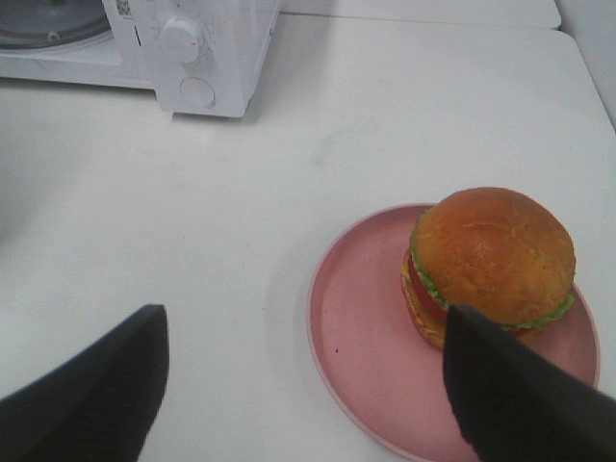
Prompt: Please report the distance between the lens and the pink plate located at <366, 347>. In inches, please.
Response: 14.4 in.

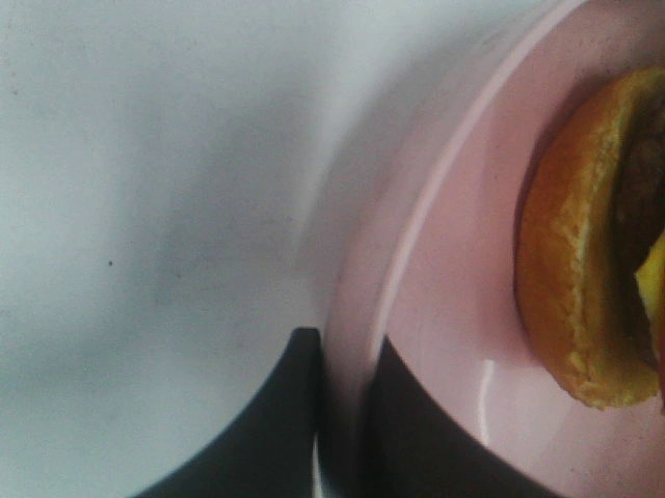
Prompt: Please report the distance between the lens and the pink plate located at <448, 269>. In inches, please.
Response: 5.5 in.

